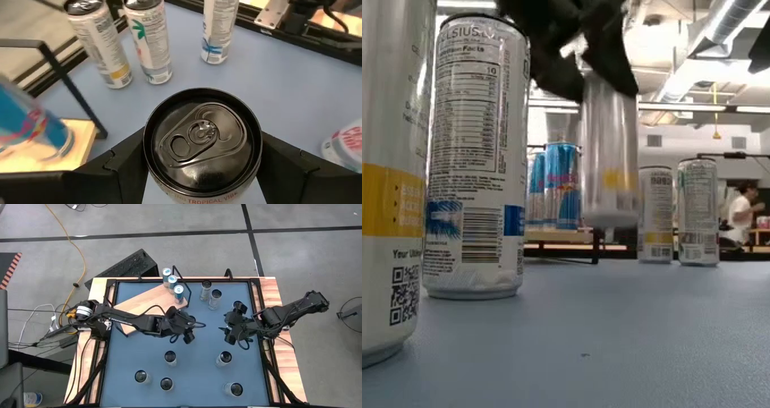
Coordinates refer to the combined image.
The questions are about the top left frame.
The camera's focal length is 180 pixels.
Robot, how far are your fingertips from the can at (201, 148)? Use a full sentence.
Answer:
The Euclidean distance from the gripper fingertips to the can at (201, 148) is 25 mm.
